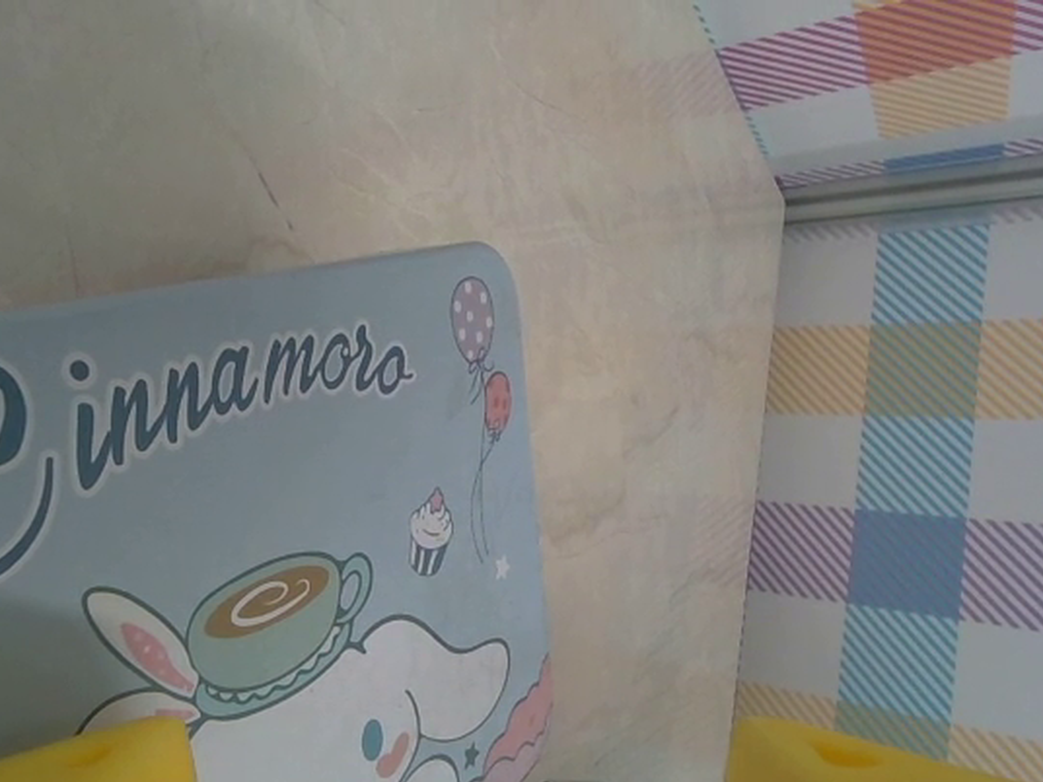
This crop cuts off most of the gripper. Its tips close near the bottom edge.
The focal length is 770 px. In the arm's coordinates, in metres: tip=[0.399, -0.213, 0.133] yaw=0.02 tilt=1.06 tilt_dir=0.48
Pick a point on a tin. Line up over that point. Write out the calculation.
Tin: pixel (232, 565)
Going straight down, the gripper lands at: (245, 701)
Gap right in the picture ≈ -0.002 m
Gap up in the picture ≈ 0.020 m
Picture right, in the arm's axes = (cos(yaw), sin(yaw)) = (cos(0.02), sin(0.02)) = (1.000, 0.020)
Picture up, in the arm's axes = (-sin(yaw), cos(yaw)) = (-0.020, 1.000)
Move = gap right × picture right + gap up × picture up = -0.002 × (1.000, 0.020) + 0.020 × (-0.020, 1.000) = (-0.002, 0.020) m
Goal = tip + move = (0.399, -0.213) + (-0.002, 0.020) = (0.397, -0.193) m
Length of the move = √((-0.002)² + 0.020²) = 0.02010 m
Already lined up (within 0.02 m)? 0.02010 ≥ 0.02, so no
